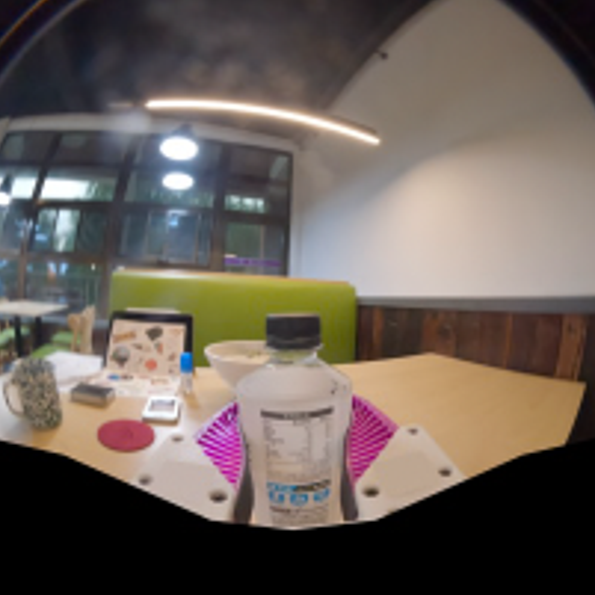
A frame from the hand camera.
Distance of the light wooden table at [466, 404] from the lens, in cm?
That's 40.3 centimeters.
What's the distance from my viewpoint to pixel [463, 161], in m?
Approximately 0.962 meters.
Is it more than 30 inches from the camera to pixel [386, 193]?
yes
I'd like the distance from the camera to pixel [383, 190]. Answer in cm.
About 161.2 centimeters from the camera.
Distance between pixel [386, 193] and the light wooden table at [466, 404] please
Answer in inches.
Around 59.7 inches, point to point.
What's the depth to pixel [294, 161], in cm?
Estimated at 335.8 centimeters.
